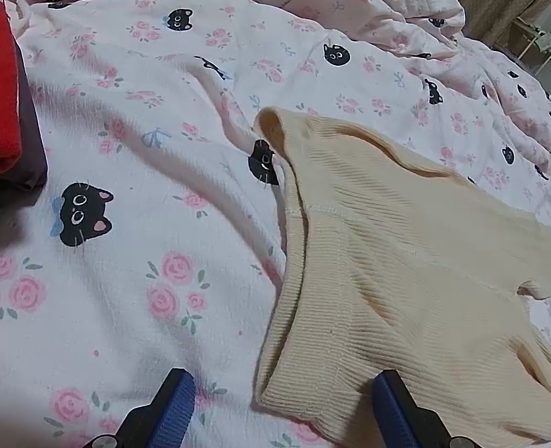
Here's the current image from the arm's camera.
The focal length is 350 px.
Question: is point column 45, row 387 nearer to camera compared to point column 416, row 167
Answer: yes

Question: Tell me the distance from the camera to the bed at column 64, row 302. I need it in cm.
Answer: 10.5 cm

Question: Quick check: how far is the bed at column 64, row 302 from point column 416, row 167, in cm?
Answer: 26.6 cm

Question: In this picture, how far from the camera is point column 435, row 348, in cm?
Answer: 14.1 cm

